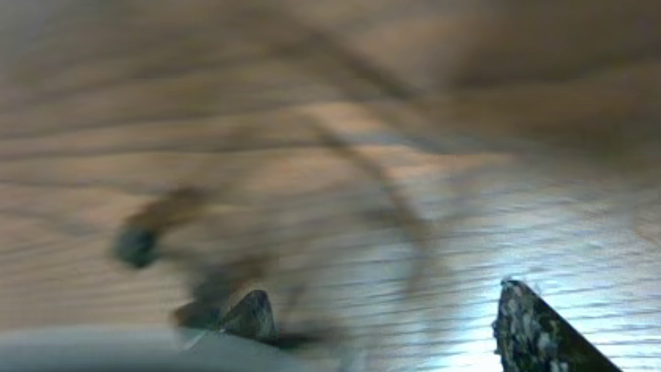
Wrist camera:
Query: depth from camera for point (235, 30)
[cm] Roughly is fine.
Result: ~19 cm
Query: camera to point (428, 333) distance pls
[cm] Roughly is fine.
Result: ~17 cm
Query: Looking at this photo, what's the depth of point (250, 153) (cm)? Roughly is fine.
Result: ~19 cm
